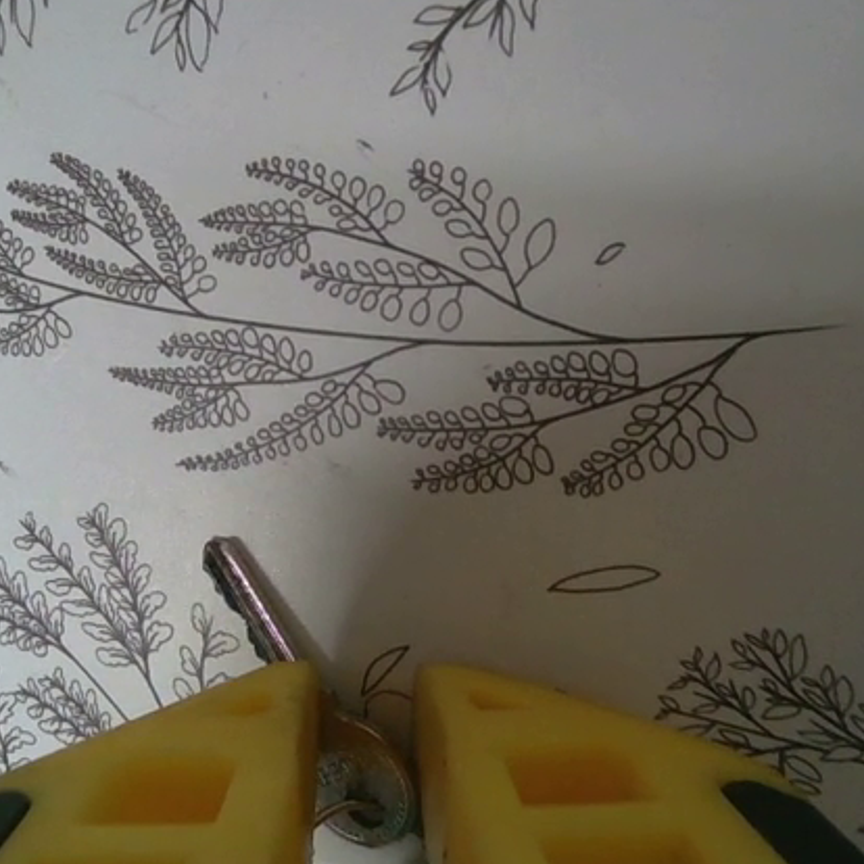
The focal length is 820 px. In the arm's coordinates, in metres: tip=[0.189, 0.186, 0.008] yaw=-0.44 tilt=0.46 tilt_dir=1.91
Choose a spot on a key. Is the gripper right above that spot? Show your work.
Key: at (366, 792)
Where the gripper would land: (372, 693)
Gap right in the image ≈ -0.002 m
Gap up in the image ≈ -0.013 m
Image right, in the arm's axes = (cos(yaw), sin(yaw)) = (cos(-0.44), sin(-0.44)) = (0.905, -0.426)
Image up, in the arm's axes = (-sin(yaw), cos(yaw)) = (0.426, 0.905)
Move = gap right × image right + gap up × image up = -0.002 × (0.905, -0.426) + (-0.013) × (0.426, 0.905) = (-0.007, -0.011) m
New position = tip + move = (0.189, 0.186) + (-0.007, -0.011) = (0.182, 0.175) m
Length of the move = √((-0.007)² + (-0.011)²) = 0.013 m
Lined up (within 0.02 m)? 0.013 < 0.02, so yes
